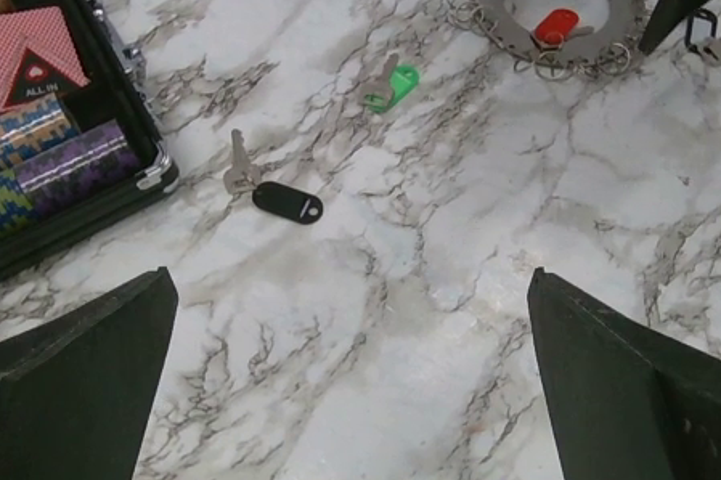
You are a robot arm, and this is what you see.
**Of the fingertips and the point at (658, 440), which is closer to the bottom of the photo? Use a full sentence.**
The point at (658, 440) is closer to the bottom edge than the fingertips.

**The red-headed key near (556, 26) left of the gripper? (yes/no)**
no

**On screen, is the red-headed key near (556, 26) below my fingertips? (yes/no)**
No.

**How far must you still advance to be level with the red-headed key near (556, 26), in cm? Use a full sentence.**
Along the tool axis, the red-headed key near (556, 26) sits beyond the tool tip by 33.6 centimeters.

